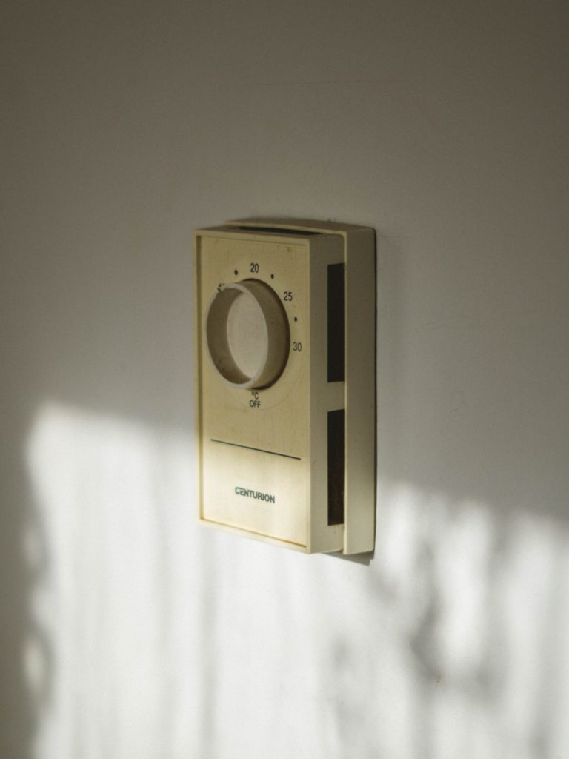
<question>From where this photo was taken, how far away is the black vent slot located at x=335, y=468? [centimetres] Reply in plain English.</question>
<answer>The estimated depth of the black vent slot located at x=335, y=468 from the camera is 65.8 cm.</answer>
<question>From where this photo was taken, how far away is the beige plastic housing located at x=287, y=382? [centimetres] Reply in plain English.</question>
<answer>The estimated depth of the beige plastic housing located at x=287, y=382 from the camera is 65.5 cm.</answer>
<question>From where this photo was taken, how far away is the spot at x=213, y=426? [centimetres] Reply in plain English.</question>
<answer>The estimated depth of the spot at x=213, y=426 from the camera is 69.1 cm.</answer>
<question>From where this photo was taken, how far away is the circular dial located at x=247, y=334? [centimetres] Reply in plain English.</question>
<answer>The estimated depth of the circular dial located at x=247, y=334 from the camera is 66.7 cm.</answer>
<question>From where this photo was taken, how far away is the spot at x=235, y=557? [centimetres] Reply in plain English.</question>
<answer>The estimated depth of the spot at x=235, y=557 from the camera is 72.3 cm.</answer>
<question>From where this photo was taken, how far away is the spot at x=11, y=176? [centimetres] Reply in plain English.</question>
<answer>The estimated depth of the spot at x=11, y=176 from the camera is 80.7 cm.</answer>
